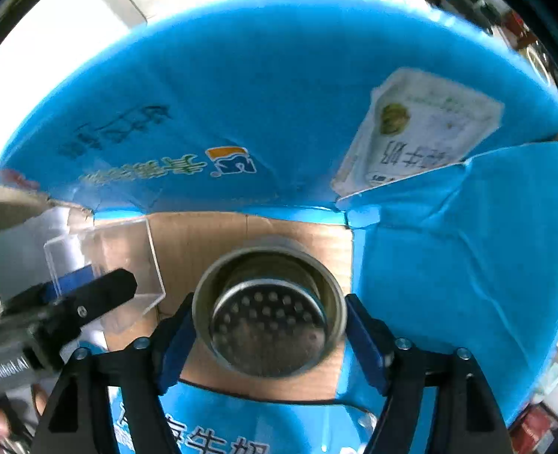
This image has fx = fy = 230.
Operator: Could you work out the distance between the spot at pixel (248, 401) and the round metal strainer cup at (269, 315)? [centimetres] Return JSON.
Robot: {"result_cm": 16.0}
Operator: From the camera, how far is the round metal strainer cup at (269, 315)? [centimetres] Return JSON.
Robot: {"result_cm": 8.2}
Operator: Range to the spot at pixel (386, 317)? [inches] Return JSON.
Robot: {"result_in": 4.9}
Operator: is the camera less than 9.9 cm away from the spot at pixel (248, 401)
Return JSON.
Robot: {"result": false}
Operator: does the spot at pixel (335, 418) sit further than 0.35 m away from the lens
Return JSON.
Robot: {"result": false}
